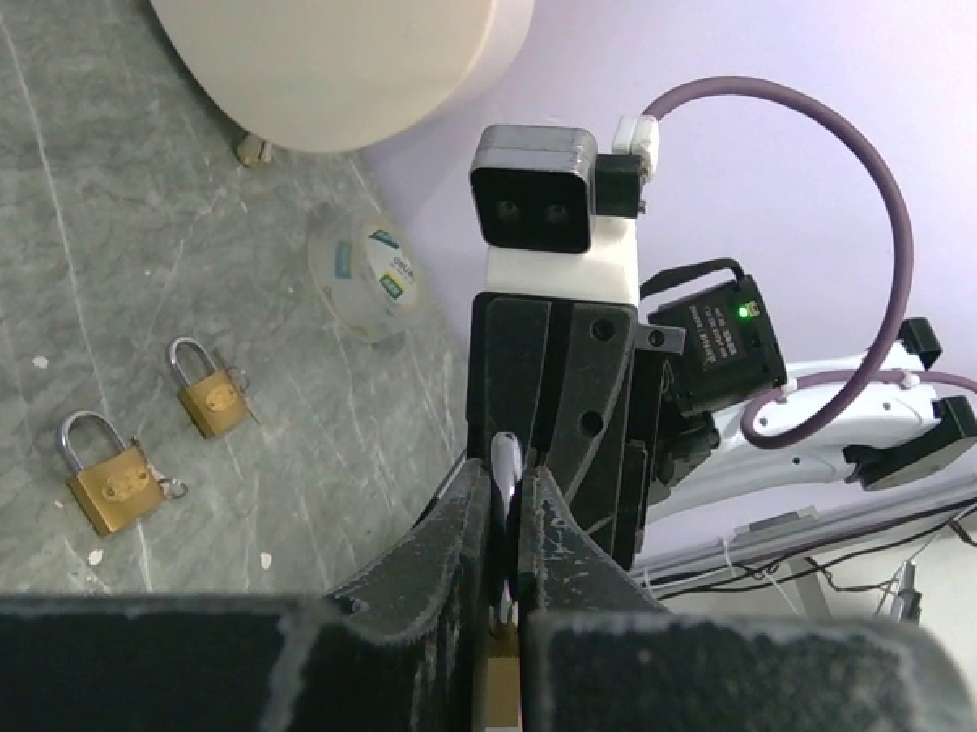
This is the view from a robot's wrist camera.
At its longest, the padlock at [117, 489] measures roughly 6 cm.
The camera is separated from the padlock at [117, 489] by 33 cm.
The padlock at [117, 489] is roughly 4 cm across.
